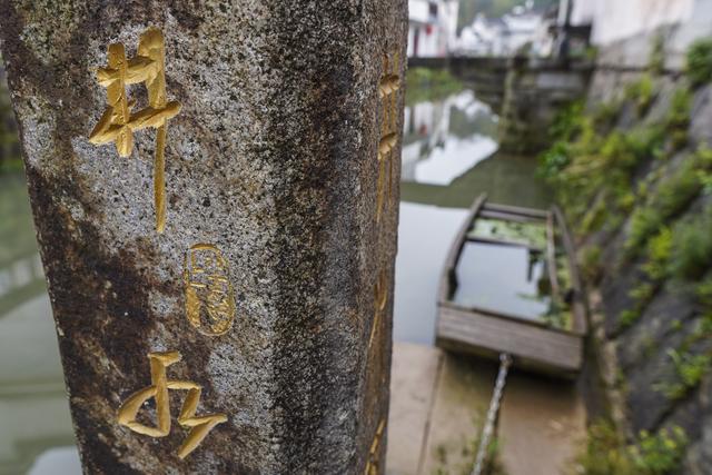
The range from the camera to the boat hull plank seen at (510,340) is 4.3 meters.
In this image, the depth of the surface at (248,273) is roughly 2.3 meters.
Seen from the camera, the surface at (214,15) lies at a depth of 2.2 meters.
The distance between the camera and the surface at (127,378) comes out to 2.5 meters.
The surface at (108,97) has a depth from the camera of 2.3 meters.
